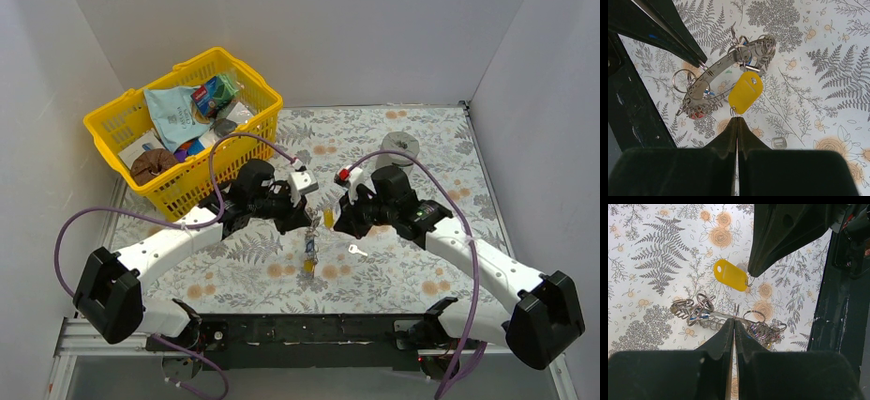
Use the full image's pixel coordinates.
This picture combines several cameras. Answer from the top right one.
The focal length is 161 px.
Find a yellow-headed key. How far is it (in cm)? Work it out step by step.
Pixel: (745, 92)
Edge pixels: (735, 83), (754, 100)
Apparent span = sqrt((754 - 735)**2 + (100 - 83)**2) = 25 px
Real span ~ 2.2 cm
Distance = focal length * real span / apparent span = 161 * 2.2 / 25 = 14.2 cm
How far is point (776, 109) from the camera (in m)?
0.28
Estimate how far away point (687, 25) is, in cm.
32.7
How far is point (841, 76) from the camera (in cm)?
25.4
